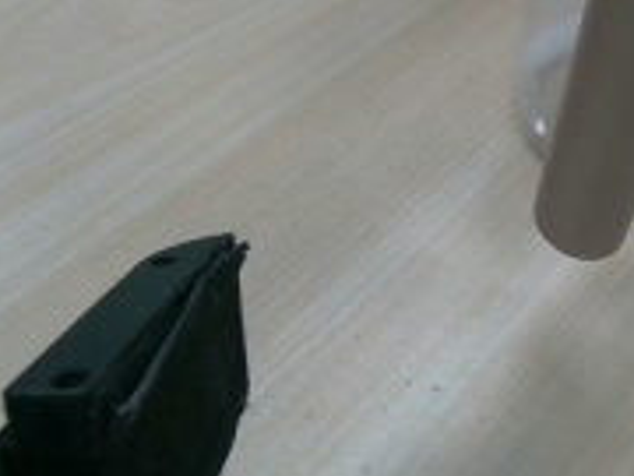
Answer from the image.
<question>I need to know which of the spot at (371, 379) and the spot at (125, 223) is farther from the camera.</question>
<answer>spot at (125, 223)</answer>
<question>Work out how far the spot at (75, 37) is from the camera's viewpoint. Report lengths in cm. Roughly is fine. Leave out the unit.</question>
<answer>22</answer>
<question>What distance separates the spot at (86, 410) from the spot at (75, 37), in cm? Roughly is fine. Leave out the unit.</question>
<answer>17</answer>
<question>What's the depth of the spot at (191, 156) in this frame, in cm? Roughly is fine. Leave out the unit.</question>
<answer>19</answer>
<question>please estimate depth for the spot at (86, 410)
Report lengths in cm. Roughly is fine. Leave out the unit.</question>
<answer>7</answer>
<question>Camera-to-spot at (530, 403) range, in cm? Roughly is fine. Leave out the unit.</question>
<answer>14</answer>
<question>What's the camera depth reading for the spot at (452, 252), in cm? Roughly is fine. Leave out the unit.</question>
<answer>17</answer>
